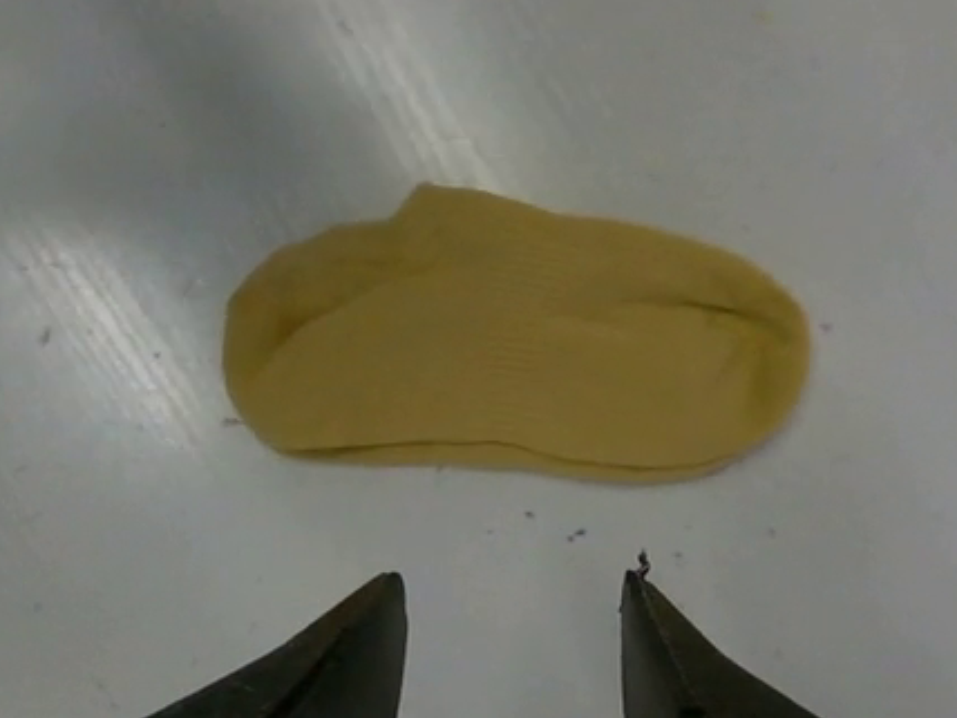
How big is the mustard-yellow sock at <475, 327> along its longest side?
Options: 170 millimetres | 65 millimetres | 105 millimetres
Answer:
170 millimetres
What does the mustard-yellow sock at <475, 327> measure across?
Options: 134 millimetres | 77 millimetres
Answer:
77 millimetres
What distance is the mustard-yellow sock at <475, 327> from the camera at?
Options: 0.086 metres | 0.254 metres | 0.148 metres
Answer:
0.254 metres
